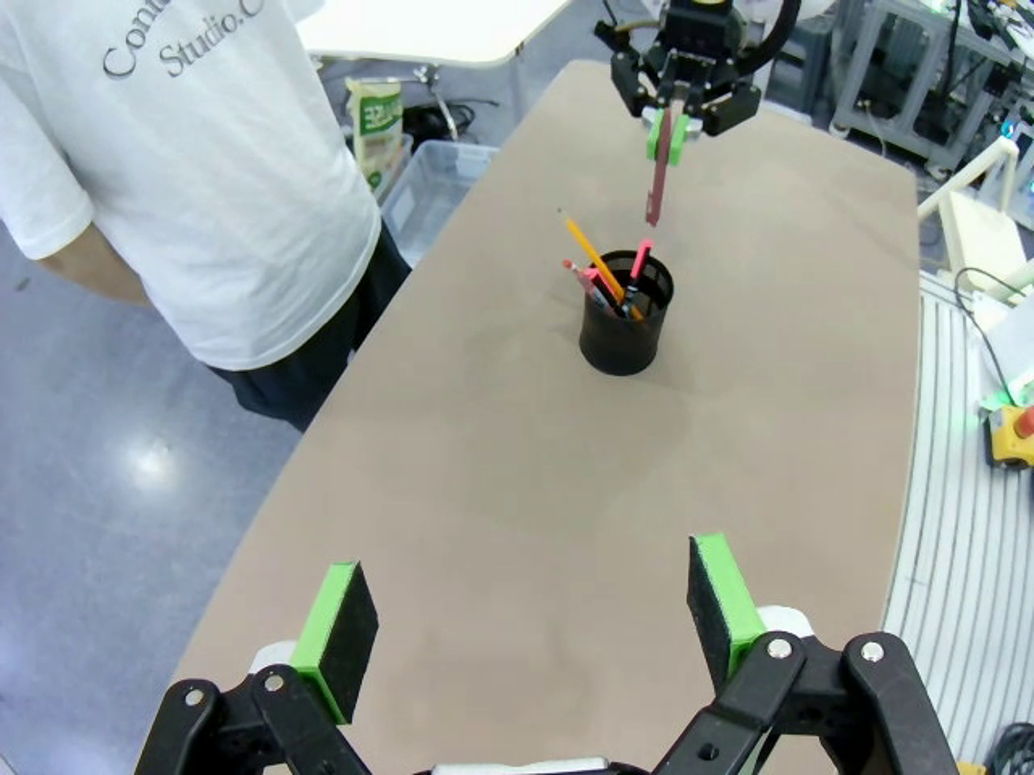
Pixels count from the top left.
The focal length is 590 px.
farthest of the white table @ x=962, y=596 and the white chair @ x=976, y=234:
the white chair
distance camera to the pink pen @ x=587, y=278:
51 cm
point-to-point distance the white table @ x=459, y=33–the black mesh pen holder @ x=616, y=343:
77 cm
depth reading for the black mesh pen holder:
55 cm
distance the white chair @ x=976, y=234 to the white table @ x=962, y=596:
82 cm
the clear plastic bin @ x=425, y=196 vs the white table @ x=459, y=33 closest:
the white table
